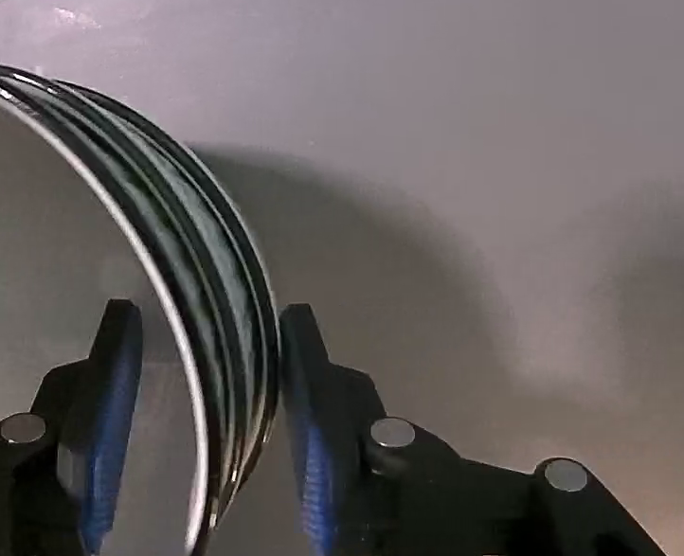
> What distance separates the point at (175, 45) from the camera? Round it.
roughly 15 cm
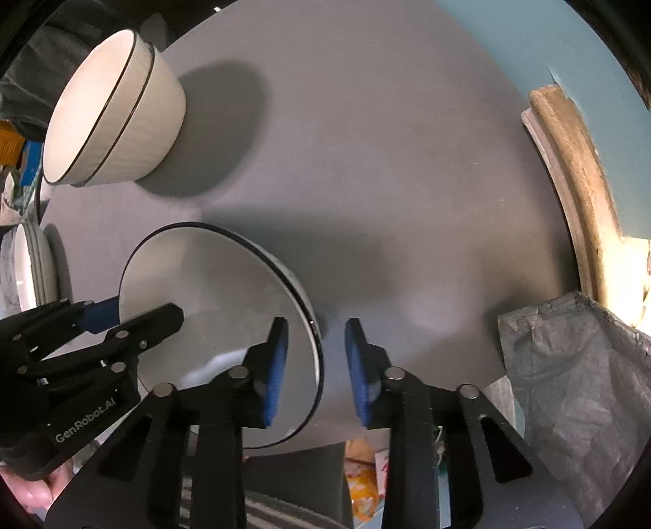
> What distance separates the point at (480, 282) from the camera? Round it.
roughly 12 cm
